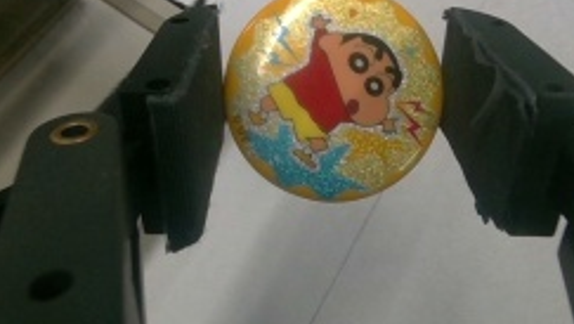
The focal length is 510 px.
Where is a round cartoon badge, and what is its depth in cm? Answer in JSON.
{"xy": [334, 91], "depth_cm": 9.2}
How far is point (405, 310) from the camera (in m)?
0.162
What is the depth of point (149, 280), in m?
0.161
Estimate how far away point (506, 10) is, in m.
0.218
